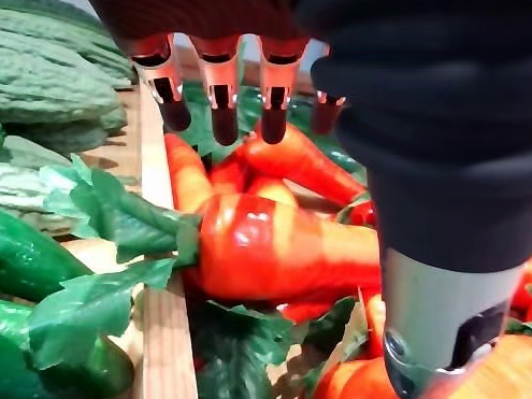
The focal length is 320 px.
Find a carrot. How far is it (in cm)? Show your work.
Pixel: (316, 174)
Endpoints: (248, 138), (358, 182)
Size in the image = √((358 - 248)² + (182 - 138)²) = 118 px
Physical size ≈ 9.0 cm
Depth = focal length · physical size / size in the image = 320 · 9.0 / 118 = 24.4 cm
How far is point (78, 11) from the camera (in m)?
0.369
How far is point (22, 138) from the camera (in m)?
0.215
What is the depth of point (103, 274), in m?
0.108
